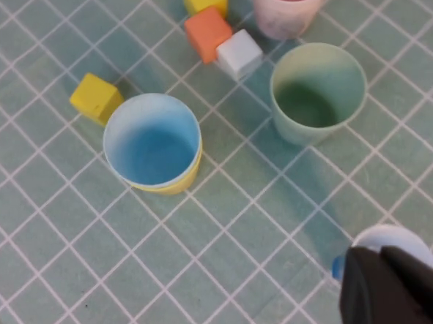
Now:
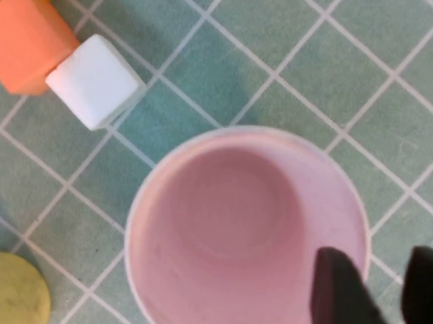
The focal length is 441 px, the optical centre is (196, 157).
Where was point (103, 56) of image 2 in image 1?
[246, 38]
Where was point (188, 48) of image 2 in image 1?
[282, 47]
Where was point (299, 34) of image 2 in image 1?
[339, 44]
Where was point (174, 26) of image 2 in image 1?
[276, 36]
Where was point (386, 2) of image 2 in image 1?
[383, 32]
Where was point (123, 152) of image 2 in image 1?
[244, 94]
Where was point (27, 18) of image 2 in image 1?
[214, 19]
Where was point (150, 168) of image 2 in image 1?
[258, 103]
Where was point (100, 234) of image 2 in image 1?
[228, 136]
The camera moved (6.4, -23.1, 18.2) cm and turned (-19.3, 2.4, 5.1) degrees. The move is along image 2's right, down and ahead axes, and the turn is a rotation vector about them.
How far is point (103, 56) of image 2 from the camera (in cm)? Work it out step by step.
Same point in image 1: (246, 38)
Lens distortion: small
With the camera's turn undone = (246, 38) rotated by (19.3, -2.4, -5.1) degrees = (214, -148)
Disparity in y = -148 - 56 = -204 px
Pixels from centre = -148 - 157 = -305 px
Depth = (focal length * move down - pixels from centre * move ahead) / disparity = (441 * (-23.1) - (-305) * 18.2) / (-204) = (-10187.1 - (-5551)) / (-204) = -4636.1 / (-204) = 22.7 cm
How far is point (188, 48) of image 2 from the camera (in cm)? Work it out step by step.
Same point in image 1: (282, 47)
Lens distortion: small
With the camera's turn undone = (282, 47) rotated by (19.3, -2.4, -5.1) degrees = (256, -139)
Disparity in y = -139 - 48 = -187 px
Pixels from centre = -139 - 157 = -296 px
Depth = (focal length * move down - pixels from centre * move ahead) / disparity = (441 * (-23.1) - (-296) * 18.2) / (-187) = (-10187.1 - (-5387.2)) / (-187) = -4799.9 / (-187) = 25.7 cm
